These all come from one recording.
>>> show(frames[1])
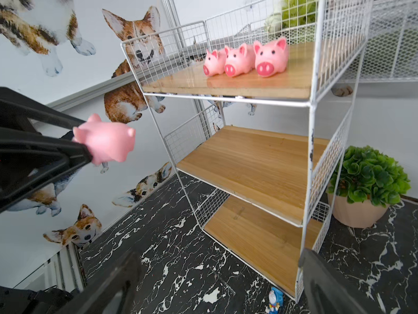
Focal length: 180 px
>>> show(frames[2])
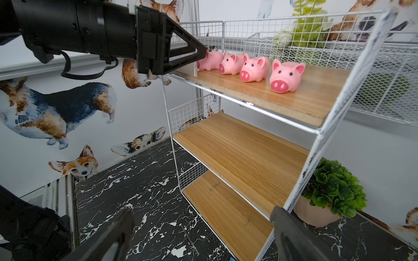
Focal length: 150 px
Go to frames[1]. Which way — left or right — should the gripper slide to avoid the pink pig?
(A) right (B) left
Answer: B
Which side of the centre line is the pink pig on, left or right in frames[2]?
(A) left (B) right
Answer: B
